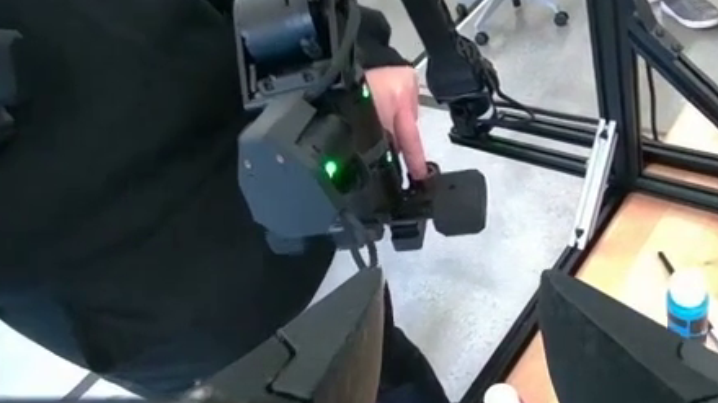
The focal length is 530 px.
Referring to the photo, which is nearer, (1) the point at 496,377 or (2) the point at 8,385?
(1) the point at 496,377

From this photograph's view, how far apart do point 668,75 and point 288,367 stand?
54.2 cm

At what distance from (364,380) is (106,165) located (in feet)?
1.36

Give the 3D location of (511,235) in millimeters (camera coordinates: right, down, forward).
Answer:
(508, 113, 1714)

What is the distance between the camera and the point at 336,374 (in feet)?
0.23

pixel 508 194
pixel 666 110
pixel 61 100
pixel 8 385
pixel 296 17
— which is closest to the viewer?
pixel 296 17

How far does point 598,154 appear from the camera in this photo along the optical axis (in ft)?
1.92

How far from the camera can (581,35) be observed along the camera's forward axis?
236.8 centimetres

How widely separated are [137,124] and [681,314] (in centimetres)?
48.6

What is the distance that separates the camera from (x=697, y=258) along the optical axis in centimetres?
53.1

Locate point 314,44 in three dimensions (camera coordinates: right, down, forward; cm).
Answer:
(-2.1, -7.8, 26.8)

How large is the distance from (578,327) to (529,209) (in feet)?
5.79

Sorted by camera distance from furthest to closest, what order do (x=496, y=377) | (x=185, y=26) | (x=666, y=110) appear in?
(x=666, y=110) → (x=496, y=377) → (x=185, y=26)

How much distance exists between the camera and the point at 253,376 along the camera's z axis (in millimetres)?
65

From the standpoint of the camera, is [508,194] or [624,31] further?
[508,194]

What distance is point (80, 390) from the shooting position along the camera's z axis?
2019 mm

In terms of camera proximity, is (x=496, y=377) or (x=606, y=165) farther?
(x=606, y=165)

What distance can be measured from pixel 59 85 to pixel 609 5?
18.77 inches

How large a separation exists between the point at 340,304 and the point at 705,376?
5.3 centimetres

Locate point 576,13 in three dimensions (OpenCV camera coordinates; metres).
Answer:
(1.070, -0.922, 2.489)

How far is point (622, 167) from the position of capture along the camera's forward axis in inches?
23.94

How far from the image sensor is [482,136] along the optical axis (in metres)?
0.79

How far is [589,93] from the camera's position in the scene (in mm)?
2068
